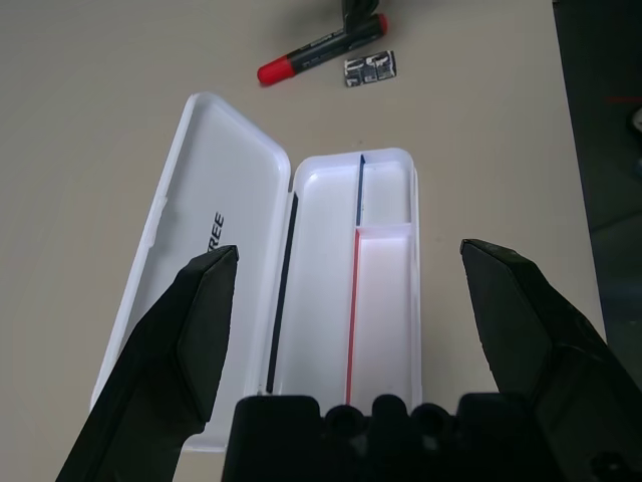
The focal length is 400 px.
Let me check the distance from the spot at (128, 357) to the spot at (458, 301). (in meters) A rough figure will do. 0.20 m.
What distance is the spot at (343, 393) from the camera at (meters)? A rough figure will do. 0.22 m.
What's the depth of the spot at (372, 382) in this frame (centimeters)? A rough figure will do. 22 cm.
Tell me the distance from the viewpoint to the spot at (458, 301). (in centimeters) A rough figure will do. 23 cm.
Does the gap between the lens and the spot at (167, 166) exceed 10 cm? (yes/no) Yes.
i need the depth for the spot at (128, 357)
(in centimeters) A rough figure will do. 8 cm.
